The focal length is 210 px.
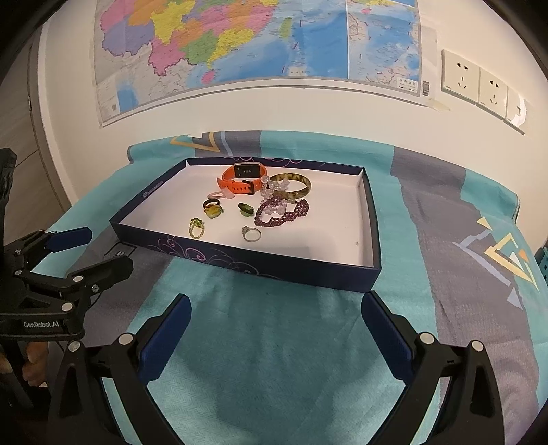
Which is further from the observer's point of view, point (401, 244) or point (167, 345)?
point (401, 244)

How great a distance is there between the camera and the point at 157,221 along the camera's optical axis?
0.246 m

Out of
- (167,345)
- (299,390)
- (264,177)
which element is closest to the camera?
(167,345)

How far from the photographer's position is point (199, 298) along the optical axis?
0.164 meters

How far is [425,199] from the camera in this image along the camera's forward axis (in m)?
0.253

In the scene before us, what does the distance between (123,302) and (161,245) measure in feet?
0.237

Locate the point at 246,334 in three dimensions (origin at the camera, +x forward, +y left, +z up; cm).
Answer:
(14.0, 2.1, -7.1)

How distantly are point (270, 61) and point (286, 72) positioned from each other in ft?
0.126

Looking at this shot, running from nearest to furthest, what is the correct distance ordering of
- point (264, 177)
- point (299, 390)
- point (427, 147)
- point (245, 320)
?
1. point (299, 390)
2. point (245, 320)
3. point (264, 177)
4. point (427, 147)

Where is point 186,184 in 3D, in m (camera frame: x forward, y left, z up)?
(0.315, 0.144, 0.085)

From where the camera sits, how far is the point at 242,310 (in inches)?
6.09

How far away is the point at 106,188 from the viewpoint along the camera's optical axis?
363 millimetres

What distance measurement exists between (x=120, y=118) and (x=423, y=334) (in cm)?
78.5

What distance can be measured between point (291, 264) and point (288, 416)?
0.109 m

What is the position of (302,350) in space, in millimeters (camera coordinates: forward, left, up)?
(129, -19, -78)

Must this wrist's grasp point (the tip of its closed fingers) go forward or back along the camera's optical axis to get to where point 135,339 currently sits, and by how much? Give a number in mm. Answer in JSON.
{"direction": "back", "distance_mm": 67}

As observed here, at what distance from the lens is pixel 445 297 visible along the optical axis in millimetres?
140

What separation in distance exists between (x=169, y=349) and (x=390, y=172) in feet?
1.332

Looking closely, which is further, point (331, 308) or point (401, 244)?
point (401, 244)

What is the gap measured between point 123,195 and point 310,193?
34.1cm

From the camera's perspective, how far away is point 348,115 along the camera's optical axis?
318 millimetres

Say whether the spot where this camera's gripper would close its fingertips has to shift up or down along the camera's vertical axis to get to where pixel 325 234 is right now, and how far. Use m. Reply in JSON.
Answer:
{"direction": "up", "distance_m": 0.039}

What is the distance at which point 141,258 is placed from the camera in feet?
0.656

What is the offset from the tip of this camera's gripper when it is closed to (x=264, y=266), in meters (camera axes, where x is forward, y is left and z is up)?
(0.036, 0.009, 0.013)

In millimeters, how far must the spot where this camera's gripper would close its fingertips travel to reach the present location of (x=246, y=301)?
43

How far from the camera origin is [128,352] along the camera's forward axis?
0.178 ft

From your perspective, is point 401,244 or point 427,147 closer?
point 401,244
